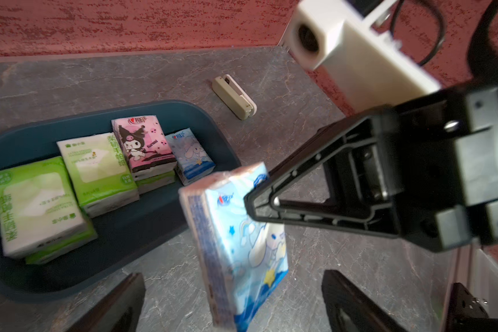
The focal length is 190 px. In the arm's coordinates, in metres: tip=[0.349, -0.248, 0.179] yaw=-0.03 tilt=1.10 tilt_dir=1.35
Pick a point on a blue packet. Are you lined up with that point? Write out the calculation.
Blue packet: at (242, 255)
Spot straight below the gripper: (234, 281)
Error right in the image ~ 0.004 m
Error up in the image ~ 0.011 m
Image right, in the arm's axes = (cos(yaw), sin(yaw)) = (cos(-0.03), sin(-0.03)) = (1.000, -0.030)
Image up, in the arm's axes = (-sin(yaw), cos(yaw)) = (0.030, 1.000)
Move = error right * image right + error up * image up = 0.004 * (1.000, -0.030) + 0.011 * (0.030, 1.000) = (0.004, 0.011) m
Target = tip + move = (0.349, -0.248) + (0.004, 0.011) = (0.353, -0.237) m
Distance to move = sqrt(0.004**2 + 0.011**2) = 0.012 m
Lined up (within 0.02 m)? 0.012 < 0.02, so yes
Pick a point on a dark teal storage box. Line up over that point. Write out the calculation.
Dark teal storage box: at (133, 229)
Spot straight below the gripper: (234, 281)
Error right in the image ~ -0.071 m
Error up in the image ~ 0.068 m
Image right, in the arm's axes = (cos(yaw), sin(yaw)) = (cos(-0.03), sin(-0.03)) = (1.000, -0.030)
Image up, in the arm's axes = (-sin(yaw), cos(yaw)) = (0.030, 1.000)
Move = error right * image right + error up * image up = -0.071 * (1.000, -0.030) + 0.068 * (0.030, 1.000) = (-0.069, 0.070) m
Target = tip + move = (0.349, -0.248) + (-0.069, 0.070) = (0.280, -0.178) m
Distance to move = sqrt((-0.069)**2 + 0.070**2) = 0.098 m
Already lined up (within 0.02 m)? 0.098 >= 0.02, so no
